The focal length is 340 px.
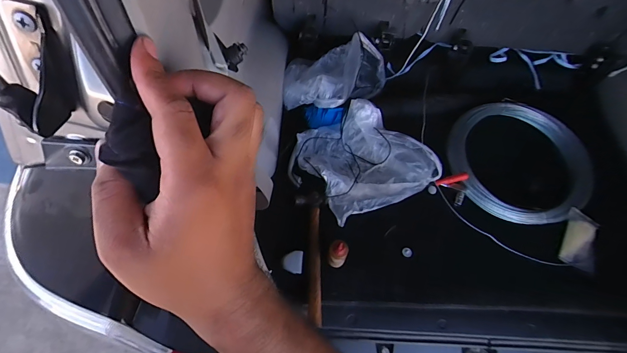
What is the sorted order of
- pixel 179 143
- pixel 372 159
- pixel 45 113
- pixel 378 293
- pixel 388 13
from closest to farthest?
pixel 179 143
pixel 45 113
pixel 378 293
pixel 372 159
pixel 388 13

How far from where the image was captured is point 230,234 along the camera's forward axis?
18.9 cm

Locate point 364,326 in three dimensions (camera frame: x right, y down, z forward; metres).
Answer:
(0.127, 0.373, 0.844)

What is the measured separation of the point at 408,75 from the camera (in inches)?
44.35

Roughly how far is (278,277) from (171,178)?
29.33 inches

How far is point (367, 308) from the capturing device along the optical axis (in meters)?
0.832

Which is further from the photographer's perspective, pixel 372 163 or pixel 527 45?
pixel 527 45

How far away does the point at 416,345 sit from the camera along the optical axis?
3.219ft

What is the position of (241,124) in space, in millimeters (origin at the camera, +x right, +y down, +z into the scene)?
(-39, -28, 184)

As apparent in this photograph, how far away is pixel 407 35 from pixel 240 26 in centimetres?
59.1

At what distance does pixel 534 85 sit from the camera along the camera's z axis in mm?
1261

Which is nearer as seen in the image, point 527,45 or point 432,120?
point 432,120

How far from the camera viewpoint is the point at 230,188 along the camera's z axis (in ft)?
0.606

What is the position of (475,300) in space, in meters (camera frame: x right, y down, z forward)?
(0.454, 0.347, 0.950)

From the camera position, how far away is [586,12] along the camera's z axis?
941 millimetres

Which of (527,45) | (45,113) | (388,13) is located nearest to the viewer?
(45,113)

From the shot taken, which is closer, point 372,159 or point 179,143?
point 179,143

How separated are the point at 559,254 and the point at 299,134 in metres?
0.807

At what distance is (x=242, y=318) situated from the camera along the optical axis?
0.678 ft

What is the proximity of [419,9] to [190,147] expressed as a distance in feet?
3.767

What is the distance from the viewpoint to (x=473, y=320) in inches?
39.00

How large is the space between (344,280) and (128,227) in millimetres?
814

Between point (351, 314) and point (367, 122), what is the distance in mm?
506
